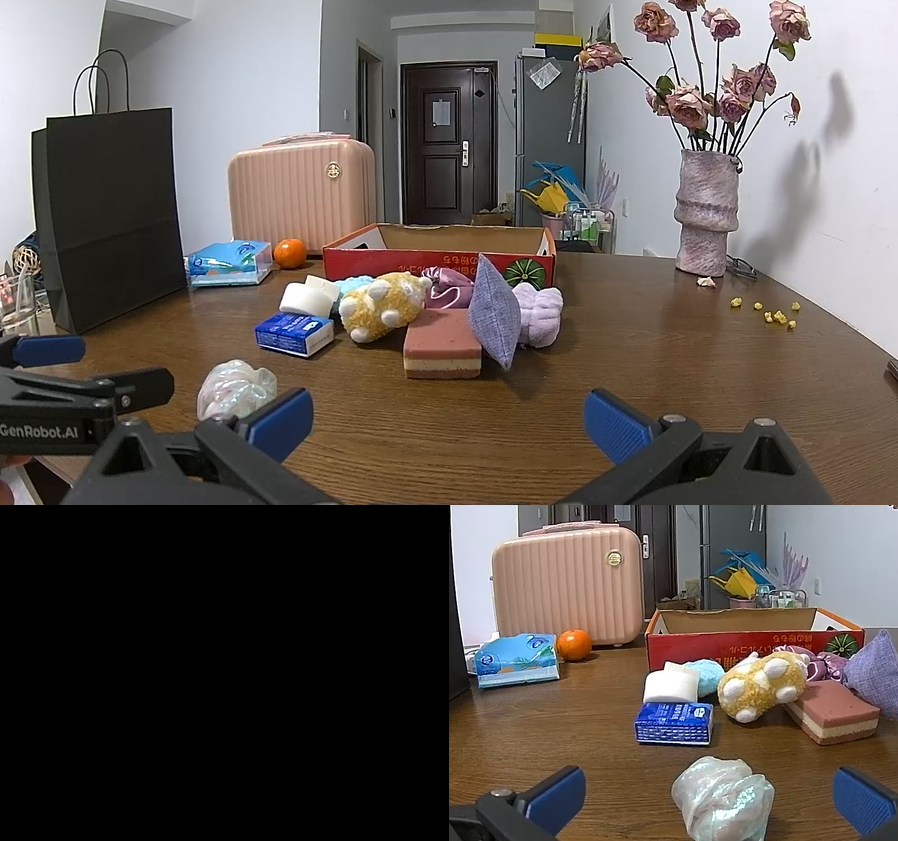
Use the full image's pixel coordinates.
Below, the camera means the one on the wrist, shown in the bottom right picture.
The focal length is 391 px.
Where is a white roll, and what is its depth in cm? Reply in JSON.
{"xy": [670, 687], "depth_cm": 41.9}
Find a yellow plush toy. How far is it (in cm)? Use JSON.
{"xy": [761, 684], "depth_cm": 40.7}
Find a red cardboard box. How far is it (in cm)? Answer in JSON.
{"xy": [753, 636], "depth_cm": 55.2}
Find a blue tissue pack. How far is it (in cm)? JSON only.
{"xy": [674, 724], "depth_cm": 37.8}
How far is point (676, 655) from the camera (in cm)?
55.6
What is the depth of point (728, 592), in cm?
316.7
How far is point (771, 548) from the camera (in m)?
3.09
